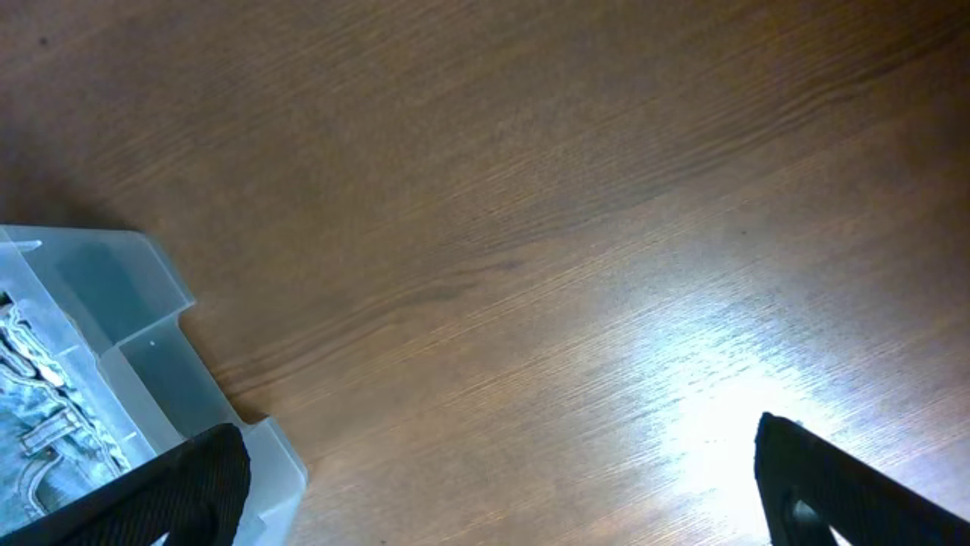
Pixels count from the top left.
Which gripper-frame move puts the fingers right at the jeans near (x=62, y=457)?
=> 24.1 centimeters left, 14.3 centimeters down, 13.7 centimeters forward
